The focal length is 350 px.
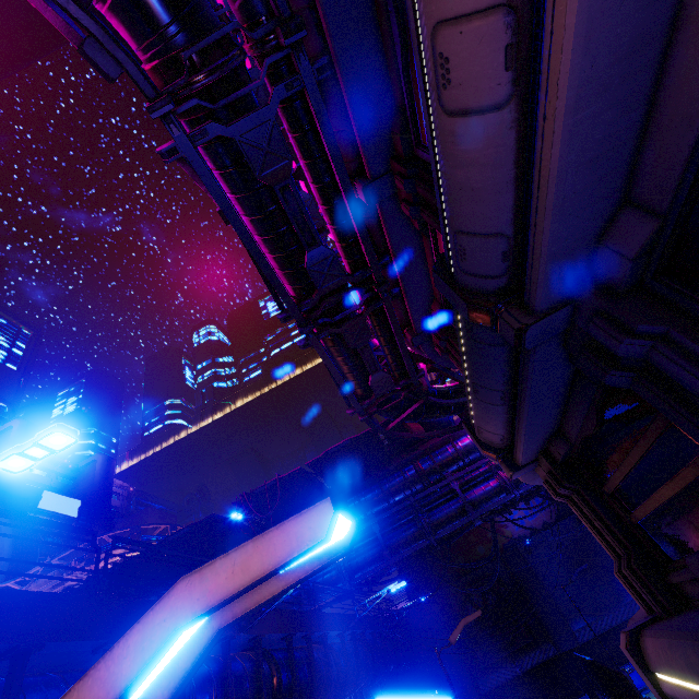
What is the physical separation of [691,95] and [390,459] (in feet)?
68.0

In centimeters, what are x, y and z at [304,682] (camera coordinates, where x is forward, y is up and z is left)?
(1121, -1067, 145)

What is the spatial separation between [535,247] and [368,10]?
16.0 feet

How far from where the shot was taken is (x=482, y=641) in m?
24.5

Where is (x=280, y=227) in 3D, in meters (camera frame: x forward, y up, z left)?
(7.30, 2.54, 1.45)

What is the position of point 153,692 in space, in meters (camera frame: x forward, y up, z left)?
(1.43, -1.40, 0.80)

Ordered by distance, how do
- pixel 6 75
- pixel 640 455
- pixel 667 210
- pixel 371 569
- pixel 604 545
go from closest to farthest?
pixel 667 210, pixel 640 455, pixel 604 545, pixel 371 569, pixel 6 75

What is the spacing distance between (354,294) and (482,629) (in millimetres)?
25273

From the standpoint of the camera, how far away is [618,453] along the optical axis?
5.62m

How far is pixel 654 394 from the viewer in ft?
11.9

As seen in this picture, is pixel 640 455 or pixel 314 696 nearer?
pixel 640 455

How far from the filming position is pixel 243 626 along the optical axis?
9.14m

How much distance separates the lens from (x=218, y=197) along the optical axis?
605cm

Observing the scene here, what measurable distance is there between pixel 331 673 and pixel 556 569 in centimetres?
1973

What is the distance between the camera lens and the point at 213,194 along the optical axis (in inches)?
236

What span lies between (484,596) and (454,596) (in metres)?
2.09

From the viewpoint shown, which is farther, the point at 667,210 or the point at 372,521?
the point at 372,521

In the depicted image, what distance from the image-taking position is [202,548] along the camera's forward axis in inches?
808

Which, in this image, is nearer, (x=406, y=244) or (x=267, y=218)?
(x=267, y=218)

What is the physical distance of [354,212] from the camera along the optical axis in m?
7.14

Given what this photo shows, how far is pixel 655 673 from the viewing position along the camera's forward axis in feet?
17.7

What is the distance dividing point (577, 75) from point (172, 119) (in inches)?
207

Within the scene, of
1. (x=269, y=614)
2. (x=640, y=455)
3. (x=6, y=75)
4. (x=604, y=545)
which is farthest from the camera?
(x=6, y=75)
